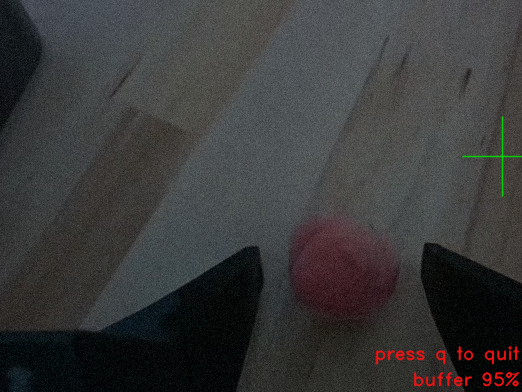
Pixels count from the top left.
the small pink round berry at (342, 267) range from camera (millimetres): 92
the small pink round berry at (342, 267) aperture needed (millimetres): 30
